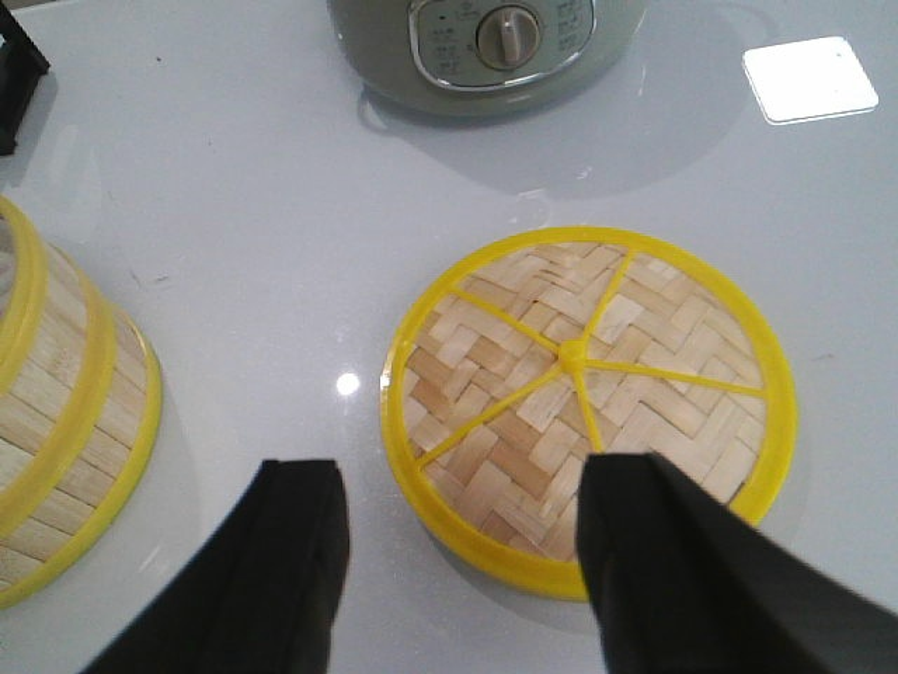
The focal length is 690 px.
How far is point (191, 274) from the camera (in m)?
0.499
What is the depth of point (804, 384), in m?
0.384
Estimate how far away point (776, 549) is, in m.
0.080
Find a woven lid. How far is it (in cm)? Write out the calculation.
Pixel: (568, 343)
Opposite edges: (399, 481), (764, 321)
Apparent size = √((764 - 399)² + (481 - 321)²) = 399 px
Physical size ≈ 22.0 cm
Distance = focal length · physical size / apparent size = 690 · 22.0 / 399 = 38.0 cm
